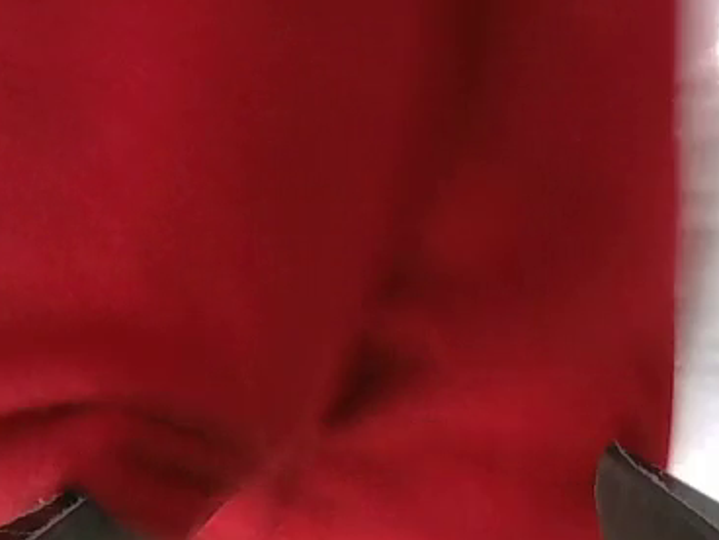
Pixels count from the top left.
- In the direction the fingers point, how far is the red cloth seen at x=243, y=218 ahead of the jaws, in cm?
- around 1.7cm
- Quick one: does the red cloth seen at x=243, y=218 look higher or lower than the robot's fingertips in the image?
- higher
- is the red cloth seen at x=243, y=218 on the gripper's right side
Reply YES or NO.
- NO
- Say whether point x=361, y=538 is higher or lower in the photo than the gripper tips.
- lower
